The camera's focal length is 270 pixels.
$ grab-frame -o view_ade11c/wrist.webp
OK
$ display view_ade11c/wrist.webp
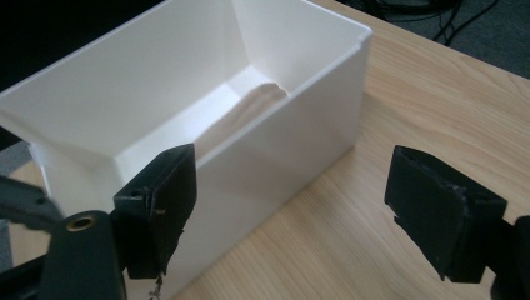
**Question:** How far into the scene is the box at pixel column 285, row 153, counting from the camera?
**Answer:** 224 millimetres

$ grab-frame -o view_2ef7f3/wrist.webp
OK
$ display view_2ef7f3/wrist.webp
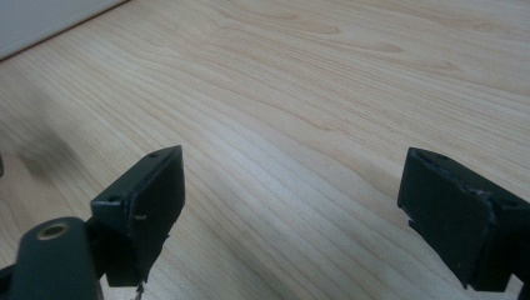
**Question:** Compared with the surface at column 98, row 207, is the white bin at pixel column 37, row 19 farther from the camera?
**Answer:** Yes

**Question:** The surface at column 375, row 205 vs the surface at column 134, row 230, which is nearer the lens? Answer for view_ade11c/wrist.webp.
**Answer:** The surface at column 134, row 230

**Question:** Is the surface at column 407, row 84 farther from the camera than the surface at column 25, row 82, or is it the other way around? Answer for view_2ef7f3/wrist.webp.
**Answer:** The surface at column 25, row 82

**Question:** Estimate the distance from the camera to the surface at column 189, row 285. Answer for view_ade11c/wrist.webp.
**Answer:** 265 millimetres

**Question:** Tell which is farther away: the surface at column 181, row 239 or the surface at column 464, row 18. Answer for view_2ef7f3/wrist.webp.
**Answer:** The surface at column 464, row 18

